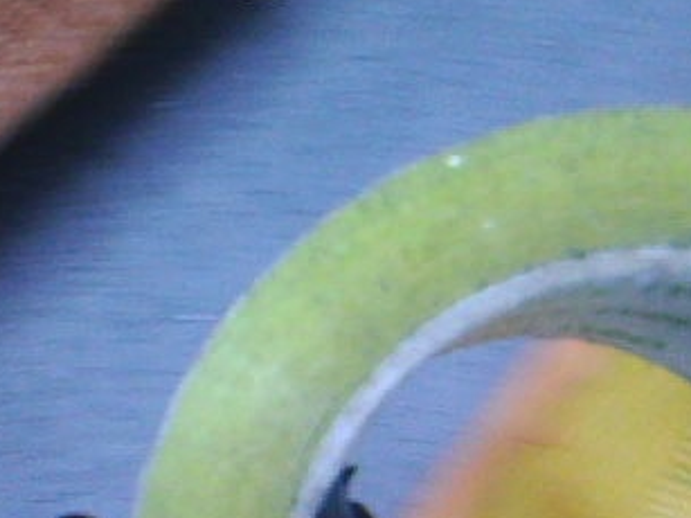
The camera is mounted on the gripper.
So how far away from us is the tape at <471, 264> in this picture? Somewhere near 105 mm.
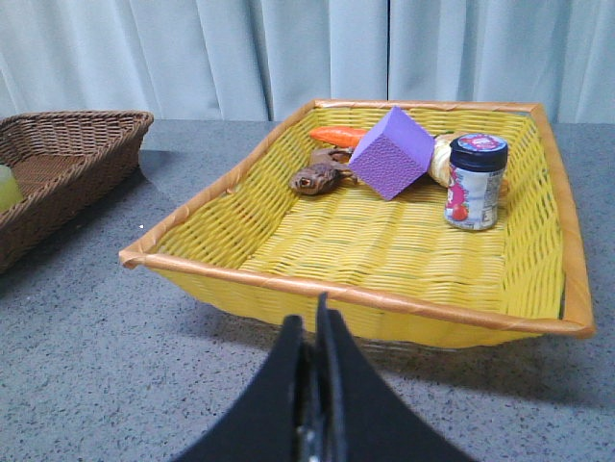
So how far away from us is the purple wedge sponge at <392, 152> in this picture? Somewhere near 463 mm.
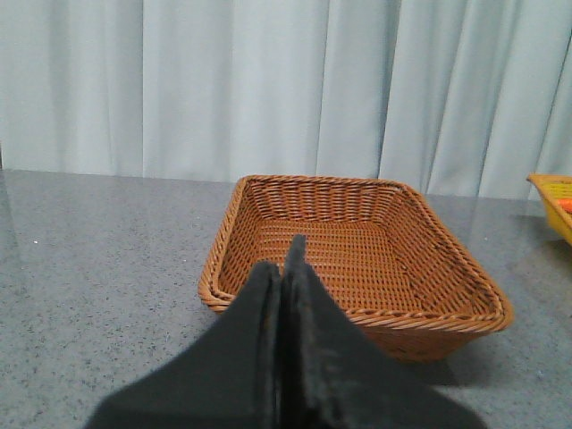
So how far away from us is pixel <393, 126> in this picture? Somewhere near 762 mm.
